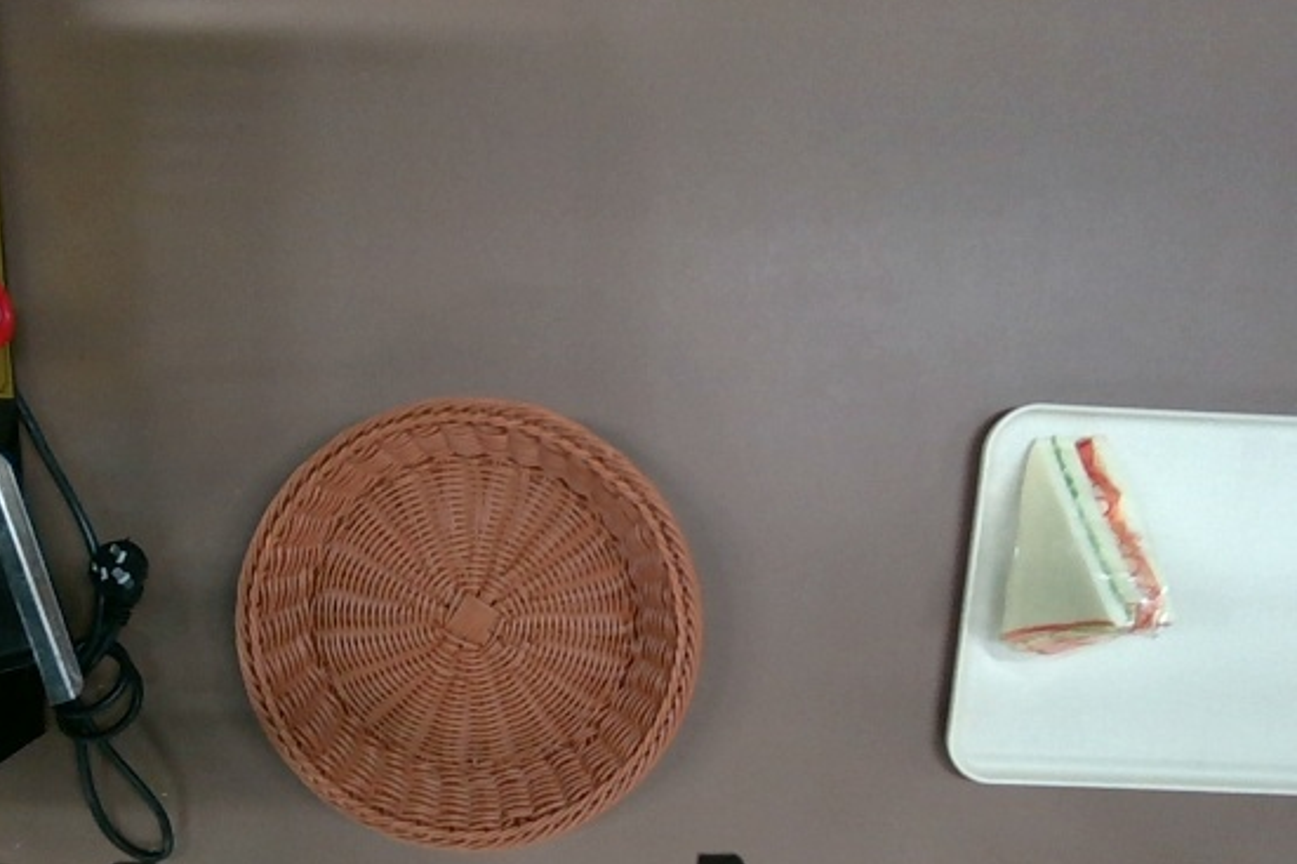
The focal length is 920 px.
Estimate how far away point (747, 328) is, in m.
0.60
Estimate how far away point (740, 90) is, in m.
0.58
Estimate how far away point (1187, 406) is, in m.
0.61
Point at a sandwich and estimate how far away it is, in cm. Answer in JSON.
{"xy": [1086, 585], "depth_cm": 56.1}
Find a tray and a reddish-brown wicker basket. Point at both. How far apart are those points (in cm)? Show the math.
Tray: pixel (1185, 707), depth ≈ 64.6 cm
Reddish-brown wicker basket: pixel (467, 608), depth ≈ 61.5 cm
Offset in the image plane ≈ 51.3 cm
Depth offset = 64.6 - 61.5 = 3.1 cm
Distance = sqrt(offset in the image plane^2 + depth offset^2) = sqrt(51.3^2 + 3.1^2) = 51.4 cm
